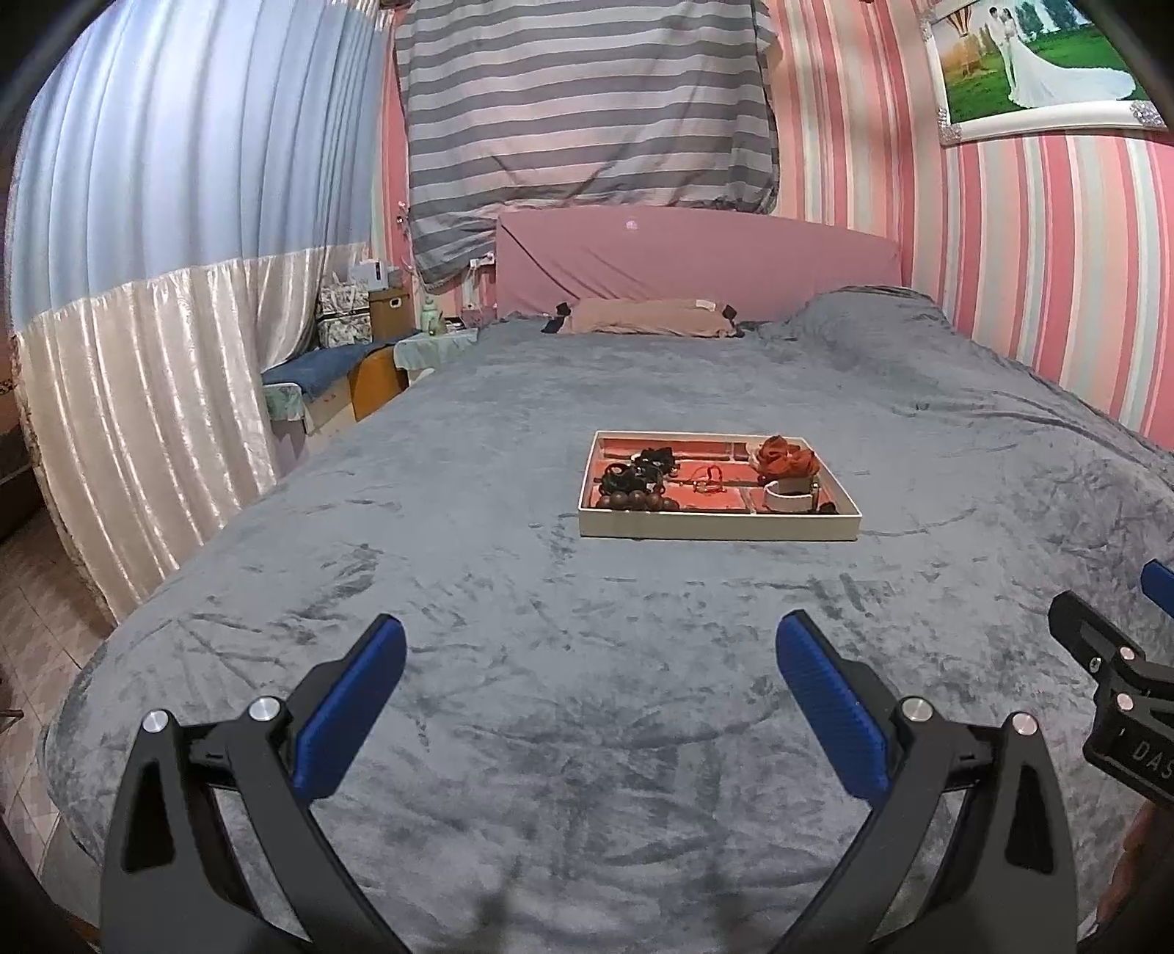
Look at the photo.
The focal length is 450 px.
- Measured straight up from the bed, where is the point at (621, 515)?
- 2.5 centimeters.
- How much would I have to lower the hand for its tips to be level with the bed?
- 19.4 centimeters.
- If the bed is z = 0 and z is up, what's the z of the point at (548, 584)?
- 0.0 centimeters.
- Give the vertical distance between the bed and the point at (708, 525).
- 1.7 centimeters.
